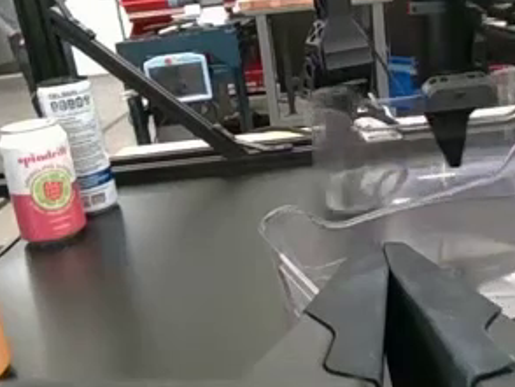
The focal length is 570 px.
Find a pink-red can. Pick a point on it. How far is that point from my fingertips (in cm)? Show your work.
Where the fingertips would meet: at (383, 260), depth ≈ 10.9 cm
Pink-red can: at (39, 170), depth ≈ 58.1 cm
Forward = object depth - fingertip depth = 58.1 - 10.9 = 47.2 cm
Right of the fingertips ≈ -30.7 cm
Down from the fingertips ≈ -1.1 cm
Total distance = √(forward² + right² + down²) = √(47.2² + (-30.7)² + (-1.1)²) = 56.3 cm
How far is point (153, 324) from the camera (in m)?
0.443
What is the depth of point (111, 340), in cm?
42.9
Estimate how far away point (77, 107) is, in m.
0.652
